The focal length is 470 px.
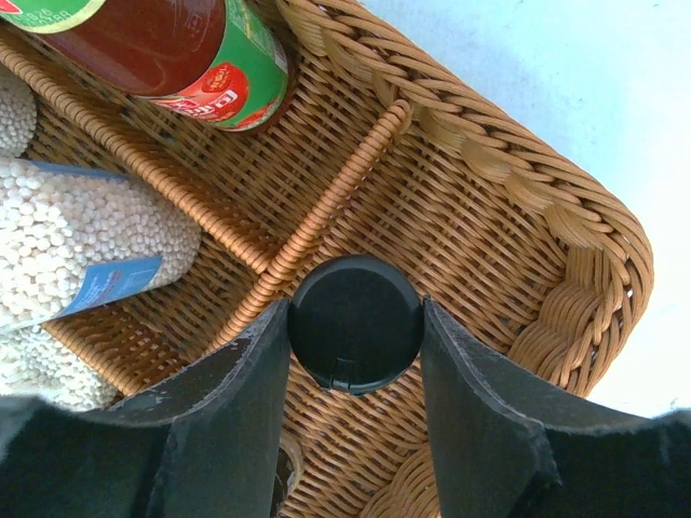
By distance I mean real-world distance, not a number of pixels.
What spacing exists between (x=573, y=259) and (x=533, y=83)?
0.090 metres

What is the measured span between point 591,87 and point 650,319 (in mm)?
120

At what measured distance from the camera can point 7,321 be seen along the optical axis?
0.483 feet

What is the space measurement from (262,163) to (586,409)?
0.209 metres

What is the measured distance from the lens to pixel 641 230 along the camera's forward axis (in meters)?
0.169

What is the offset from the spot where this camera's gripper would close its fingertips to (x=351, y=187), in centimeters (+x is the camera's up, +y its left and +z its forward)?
(4.5, 0.1, 3.6)

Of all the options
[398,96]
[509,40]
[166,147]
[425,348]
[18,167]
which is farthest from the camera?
[166,147]

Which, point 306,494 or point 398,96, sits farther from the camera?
point 306,494

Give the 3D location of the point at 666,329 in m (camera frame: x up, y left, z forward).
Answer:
(-0.036, -0.163, 0.229)

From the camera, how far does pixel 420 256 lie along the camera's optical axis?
24.0cm

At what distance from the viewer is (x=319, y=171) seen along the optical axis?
0.242 meters

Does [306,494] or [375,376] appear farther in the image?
[306,494]

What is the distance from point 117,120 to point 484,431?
226 mm

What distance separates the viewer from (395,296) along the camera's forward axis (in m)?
0.137

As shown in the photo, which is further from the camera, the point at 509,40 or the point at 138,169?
the point at 509,40

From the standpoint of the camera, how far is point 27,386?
0.795ft

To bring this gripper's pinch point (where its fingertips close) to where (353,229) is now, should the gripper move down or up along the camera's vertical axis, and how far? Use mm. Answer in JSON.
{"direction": "up", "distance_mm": 32}

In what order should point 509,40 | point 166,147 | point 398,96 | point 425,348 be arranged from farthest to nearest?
point 166,147 > point 509,40 > point 398,96 > point 425,348

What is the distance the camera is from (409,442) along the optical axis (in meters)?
0.245

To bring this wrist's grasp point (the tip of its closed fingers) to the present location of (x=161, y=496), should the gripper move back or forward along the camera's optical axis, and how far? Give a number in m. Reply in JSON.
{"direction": "back", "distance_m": 0.095}

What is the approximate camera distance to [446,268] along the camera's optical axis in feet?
0.773

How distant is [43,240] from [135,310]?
0.121 meters

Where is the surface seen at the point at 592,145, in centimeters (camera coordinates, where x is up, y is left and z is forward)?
(5.7, -12.3, 22.6)

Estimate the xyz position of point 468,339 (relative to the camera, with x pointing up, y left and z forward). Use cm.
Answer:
(-1.9, -2.9, 10.8)

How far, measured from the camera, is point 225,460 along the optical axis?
0.068 metres

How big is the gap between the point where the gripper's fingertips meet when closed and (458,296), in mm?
101

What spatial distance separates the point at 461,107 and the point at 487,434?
0.452ft
